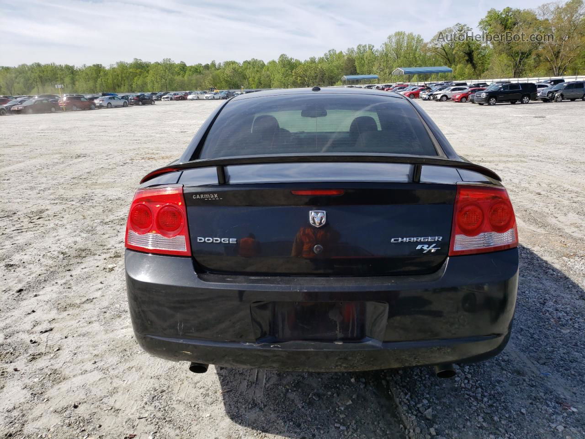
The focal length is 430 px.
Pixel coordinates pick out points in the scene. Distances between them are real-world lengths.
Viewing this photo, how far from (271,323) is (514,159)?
33.0 ft

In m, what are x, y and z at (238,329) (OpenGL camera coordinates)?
(-0.24, -0.49, -1.93)

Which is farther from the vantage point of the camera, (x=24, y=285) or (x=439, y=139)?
(x=24, y=285)

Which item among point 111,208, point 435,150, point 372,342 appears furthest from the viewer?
point 111,208

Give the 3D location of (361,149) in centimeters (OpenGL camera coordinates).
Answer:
(42, 43, -263)

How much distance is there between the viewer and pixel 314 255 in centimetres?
189

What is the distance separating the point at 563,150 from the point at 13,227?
12448mm

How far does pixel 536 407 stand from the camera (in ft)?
7.45

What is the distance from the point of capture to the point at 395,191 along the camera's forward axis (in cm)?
188

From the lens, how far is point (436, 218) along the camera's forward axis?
191cm

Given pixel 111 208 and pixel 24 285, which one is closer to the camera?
pixel 24 285

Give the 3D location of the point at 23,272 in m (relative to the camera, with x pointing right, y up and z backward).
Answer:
(-2.64, -0.52, -4.22)

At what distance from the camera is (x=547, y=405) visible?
90.0 inches

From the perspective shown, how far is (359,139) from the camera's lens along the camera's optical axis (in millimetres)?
2762

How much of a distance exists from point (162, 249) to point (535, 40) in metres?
88.7

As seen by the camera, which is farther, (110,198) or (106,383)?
(110,198)

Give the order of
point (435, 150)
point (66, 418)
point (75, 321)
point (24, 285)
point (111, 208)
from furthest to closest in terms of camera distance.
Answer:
point (111, 208), point (24, 285), point (75, 321), point (435, 150), point (66, 418)

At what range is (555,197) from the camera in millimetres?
6625

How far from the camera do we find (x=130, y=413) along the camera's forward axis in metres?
2.30

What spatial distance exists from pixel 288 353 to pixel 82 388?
140 centimetres

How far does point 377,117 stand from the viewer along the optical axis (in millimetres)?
3031

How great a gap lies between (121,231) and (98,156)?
7972mm

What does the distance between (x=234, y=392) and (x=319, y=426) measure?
56 centimetres
